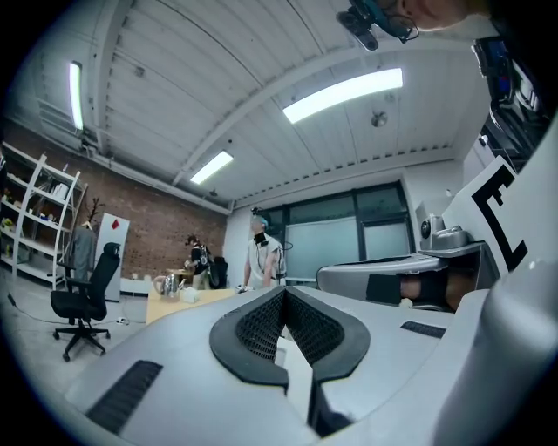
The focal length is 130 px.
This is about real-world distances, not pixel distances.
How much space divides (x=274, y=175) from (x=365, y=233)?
7.103 ft

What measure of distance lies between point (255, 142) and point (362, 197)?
89.30 inches

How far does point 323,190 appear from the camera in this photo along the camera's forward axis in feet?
8.734

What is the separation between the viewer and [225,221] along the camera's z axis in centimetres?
408.8

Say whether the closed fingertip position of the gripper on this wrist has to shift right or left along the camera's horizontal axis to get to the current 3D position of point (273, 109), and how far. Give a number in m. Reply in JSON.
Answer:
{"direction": "left", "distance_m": 0.132}

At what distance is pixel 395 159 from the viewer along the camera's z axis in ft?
5.895

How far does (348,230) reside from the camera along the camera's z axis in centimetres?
242.5

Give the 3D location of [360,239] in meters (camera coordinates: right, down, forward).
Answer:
(1.391, 0.337, 2.170)

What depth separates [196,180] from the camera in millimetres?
2267

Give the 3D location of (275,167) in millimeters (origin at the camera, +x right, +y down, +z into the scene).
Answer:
(-159, -1058, 2485)

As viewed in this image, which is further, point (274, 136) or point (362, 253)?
point (362, 253)

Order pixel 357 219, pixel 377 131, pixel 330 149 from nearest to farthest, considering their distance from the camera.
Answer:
pixel 377 131
pixel 330 149
pixel 357 219

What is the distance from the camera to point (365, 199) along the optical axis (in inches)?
94.41

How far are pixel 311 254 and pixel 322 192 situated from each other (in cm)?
134.9

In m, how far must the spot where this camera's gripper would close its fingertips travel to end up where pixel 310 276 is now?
2.763

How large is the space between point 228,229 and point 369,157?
13.253 ft

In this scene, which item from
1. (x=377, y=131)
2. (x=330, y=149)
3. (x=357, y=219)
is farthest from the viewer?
(x=357, y=219)

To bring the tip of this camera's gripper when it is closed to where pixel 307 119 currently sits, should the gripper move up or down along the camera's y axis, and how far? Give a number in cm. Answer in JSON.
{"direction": "up", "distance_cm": 140.8}

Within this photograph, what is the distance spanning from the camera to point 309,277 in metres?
2.584

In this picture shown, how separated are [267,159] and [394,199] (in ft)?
8.346

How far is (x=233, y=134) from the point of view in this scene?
1.722 metres

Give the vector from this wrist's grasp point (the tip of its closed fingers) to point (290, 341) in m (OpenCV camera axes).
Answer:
(0.027, 0.508, 0.376)

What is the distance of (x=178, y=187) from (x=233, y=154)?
210.1 centimetres

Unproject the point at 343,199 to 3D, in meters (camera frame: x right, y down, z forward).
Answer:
(1.288, -0.481, 2.680)

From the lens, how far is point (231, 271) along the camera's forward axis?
3.378m

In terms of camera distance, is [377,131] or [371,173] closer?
[377,131]
